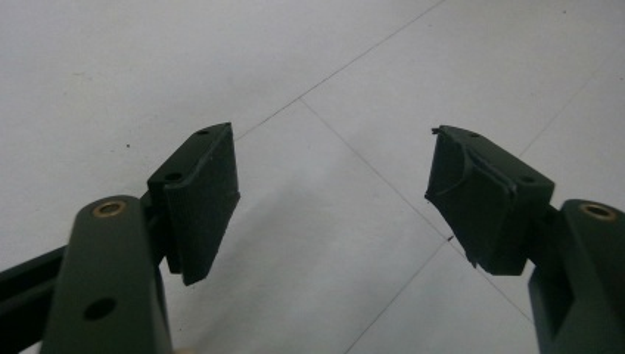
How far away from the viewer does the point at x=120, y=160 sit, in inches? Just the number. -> 5.3
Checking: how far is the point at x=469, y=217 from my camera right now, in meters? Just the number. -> 0.089
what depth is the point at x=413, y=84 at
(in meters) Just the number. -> 0.165
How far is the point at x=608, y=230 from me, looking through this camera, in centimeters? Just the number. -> 6.3
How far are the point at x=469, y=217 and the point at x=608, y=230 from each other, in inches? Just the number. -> 1.2
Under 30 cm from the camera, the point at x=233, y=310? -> yes
